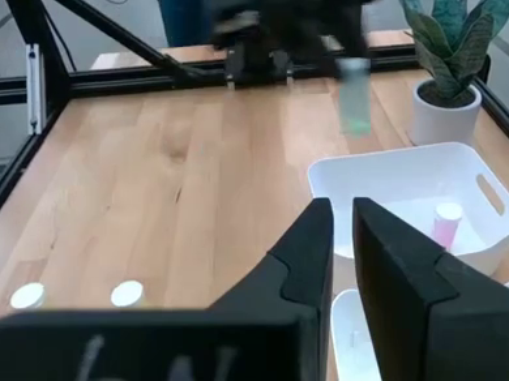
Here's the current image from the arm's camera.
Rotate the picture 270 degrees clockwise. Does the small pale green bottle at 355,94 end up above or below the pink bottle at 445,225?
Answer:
below
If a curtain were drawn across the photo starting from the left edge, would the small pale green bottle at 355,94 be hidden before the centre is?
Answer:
no
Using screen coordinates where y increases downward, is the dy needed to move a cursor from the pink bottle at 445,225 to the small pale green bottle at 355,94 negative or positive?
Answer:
negative
